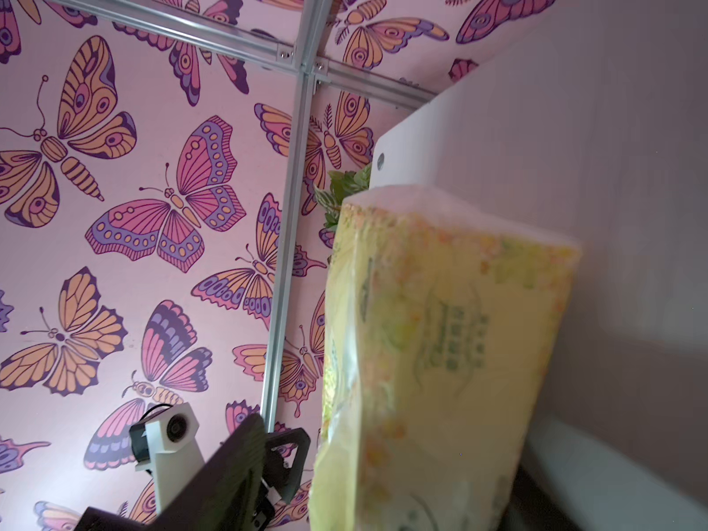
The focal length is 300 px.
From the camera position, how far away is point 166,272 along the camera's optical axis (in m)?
0.550

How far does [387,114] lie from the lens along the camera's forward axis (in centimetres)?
61.2

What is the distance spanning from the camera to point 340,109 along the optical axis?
58.6 centimetres

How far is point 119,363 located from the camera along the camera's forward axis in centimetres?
55.5

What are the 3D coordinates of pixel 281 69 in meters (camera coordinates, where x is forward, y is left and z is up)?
(0.536, 0.131, 0.330)

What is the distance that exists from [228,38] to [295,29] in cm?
11.7

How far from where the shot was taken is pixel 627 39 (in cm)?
7.0

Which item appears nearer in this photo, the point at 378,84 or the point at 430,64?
the point at 430,64

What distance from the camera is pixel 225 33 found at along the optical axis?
0.489m

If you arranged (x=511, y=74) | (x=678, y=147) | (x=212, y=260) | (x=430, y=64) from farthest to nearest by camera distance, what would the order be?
(x=212, y=260) → (x=430, y=64) → (x=511, y=74) → (x=678, y=147)

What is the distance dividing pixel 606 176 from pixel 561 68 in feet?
0.121

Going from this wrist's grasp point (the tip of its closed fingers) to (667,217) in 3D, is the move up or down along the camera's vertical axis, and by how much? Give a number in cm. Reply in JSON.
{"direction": "up", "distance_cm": 5.8}

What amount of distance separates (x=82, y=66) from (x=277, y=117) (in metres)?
0.299

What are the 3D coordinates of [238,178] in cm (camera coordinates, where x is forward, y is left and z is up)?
(55.4, 21.4, 15.0)

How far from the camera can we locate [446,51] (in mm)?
467

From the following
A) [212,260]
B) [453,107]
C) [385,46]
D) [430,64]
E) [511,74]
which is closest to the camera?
[511,74]

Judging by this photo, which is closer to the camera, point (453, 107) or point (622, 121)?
point (622, 121)

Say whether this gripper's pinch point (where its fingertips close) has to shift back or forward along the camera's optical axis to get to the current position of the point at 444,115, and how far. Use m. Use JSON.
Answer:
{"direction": "forward", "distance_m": 0.051}

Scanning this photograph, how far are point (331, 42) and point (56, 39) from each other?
42.0cm

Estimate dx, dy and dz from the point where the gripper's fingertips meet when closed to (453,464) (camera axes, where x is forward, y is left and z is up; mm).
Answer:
(-39, -16, 14)

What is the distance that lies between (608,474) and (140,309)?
0.656 meters

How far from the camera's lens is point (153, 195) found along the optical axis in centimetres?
52.6

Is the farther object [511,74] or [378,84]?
[378,84]

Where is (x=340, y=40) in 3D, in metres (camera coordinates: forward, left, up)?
(0.482, 0.021, 0.343)

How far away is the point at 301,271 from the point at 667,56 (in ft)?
1.895

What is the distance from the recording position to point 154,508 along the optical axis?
23.93 inches

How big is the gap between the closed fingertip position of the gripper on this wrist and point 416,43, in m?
0.530
